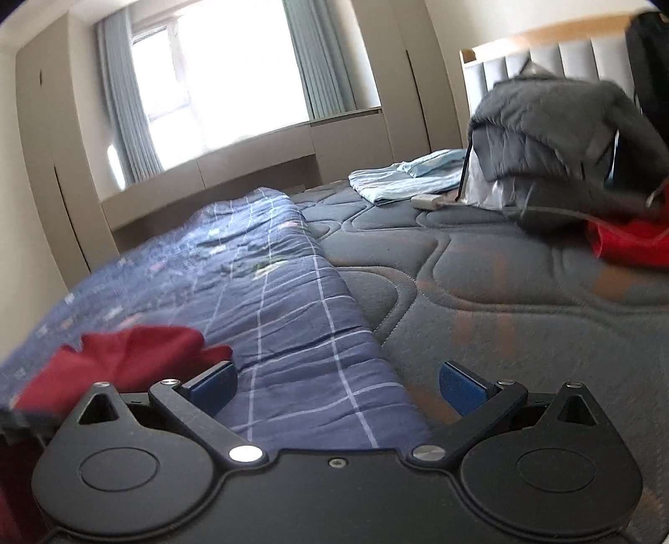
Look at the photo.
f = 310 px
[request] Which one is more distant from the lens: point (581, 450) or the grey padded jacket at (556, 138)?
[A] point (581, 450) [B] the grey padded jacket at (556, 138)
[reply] [B]
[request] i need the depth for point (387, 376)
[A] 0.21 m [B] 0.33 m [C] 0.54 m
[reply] [A]
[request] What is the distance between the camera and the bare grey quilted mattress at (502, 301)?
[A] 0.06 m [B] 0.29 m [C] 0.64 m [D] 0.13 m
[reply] [B]
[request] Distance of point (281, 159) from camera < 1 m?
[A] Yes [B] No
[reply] [B]
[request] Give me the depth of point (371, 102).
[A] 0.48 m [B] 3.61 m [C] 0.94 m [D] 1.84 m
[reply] [D]
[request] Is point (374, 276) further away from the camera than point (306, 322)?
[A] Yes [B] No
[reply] [A]
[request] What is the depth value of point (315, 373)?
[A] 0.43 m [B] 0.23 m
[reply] [B]
